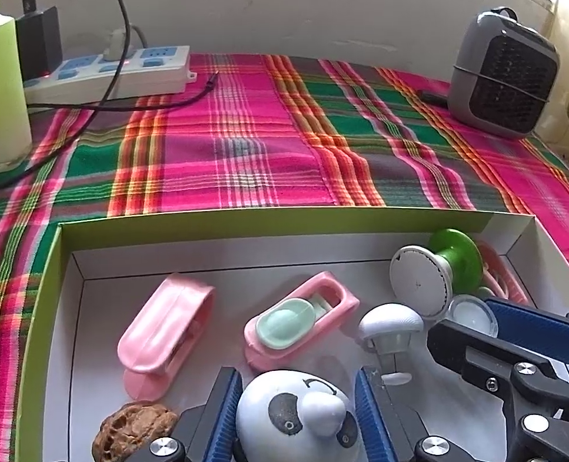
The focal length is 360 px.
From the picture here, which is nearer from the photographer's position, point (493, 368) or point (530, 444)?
point (530, 444)

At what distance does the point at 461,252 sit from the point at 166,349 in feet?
0.42

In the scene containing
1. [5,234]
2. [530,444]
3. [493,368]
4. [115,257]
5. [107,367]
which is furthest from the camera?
[5,234]

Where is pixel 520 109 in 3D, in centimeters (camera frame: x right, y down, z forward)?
(25.0, -14.3, 31.8)

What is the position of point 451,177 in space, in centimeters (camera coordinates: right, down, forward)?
(12.2, -4.3, 24.7)

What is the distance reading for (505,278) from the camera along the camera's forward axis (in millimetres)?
159

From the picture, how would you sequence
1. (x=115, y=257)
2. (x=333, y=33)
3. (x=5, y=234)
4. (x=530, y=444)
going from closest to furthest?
(x=530, y=444) < (x=115, y=257) < (x=5, y=234) < (x=333, y=33)

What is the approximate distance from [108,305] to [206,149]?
12.6 centimetres

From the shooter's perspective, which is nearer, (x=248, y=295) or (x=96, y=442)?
(x=96, y=442)

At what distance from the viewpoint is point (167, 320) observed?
113 mm

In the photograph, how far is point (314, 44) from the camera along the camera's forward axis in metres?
0.48

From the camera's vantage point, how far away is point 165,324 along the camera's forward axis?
4.40 inches

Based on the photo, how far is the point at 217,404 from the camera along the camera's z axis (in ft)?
0.30

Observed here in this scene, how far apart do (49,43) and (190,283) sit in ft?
1.00

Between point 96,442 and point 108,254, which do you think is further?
point 108,254

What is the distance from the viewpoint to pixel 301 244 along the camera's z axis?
15.8 cm

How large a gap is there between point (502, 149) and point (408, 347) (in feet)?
0.98

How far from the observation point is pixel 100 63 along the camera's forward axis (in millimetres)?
291

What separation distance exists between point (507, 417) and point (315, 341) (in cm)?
7.5

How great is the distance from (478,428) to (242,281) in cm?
12.2

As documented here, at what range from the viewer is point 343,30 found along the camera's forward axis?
0.47 metres

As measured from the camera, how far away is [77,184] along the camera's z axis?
19.5 centimetres

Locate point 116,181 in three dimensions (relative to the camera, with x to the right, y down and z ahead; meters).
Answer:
(-0.100, -0.032, 0.199)
